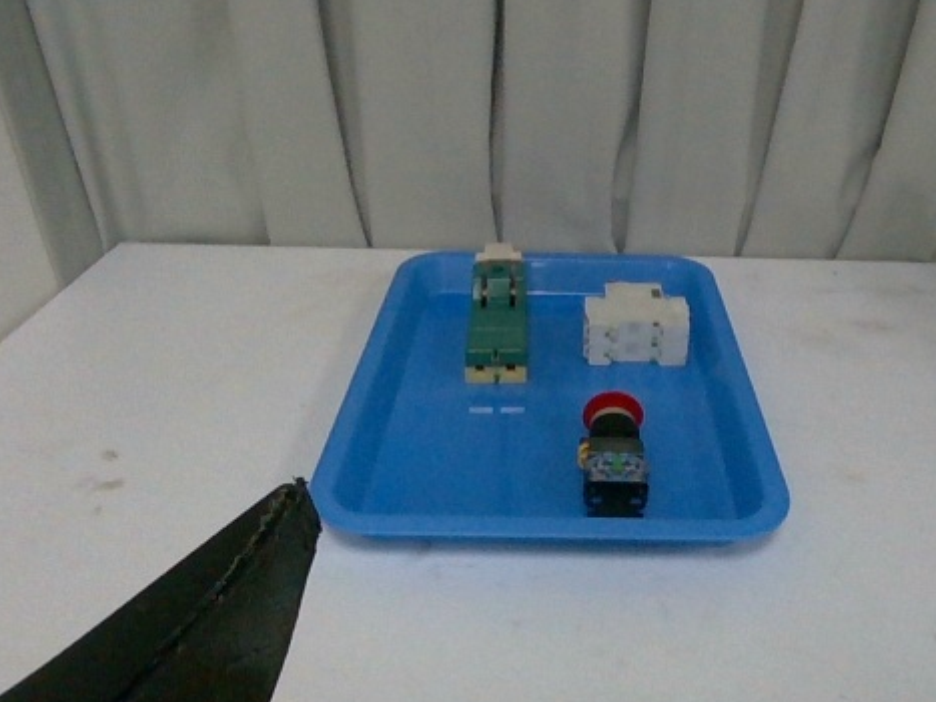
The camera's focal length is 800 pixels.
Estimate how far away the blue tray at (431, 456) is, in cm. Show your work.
True span ≈ 25.8 cm
Edges: (344, 395), (753, 400)
Span in pixels = √((753 − 344)² + (400 − 395)²) = 409 px
Depth = focal length × true span / span in pixels = 800 × 25.8 / 409 = 50.5 cm
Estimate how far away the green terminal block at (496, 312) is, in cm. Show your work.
True span ≈ 4.0 cm
Edges: (472, 312), (526, 312)
Span in pixels = 526 − 472 = 54 px
Depth = focal length × true span / span in pixels = 800 × 4.0 / 54 = 59.3 cm
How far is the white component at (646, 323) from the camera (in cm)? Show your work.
True span ≈ 7.5 cm
Edges: (584, 323), (688, 323)
Span in pixels = 688 − 584 = 104 px
Depth = focal length × true span / span in pixels = 800 × 7.5 / 104 = 57.7 cm
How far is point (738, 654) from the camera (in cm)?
38.2
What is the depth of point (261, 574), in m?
0.084
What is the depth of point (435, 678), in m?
0.368
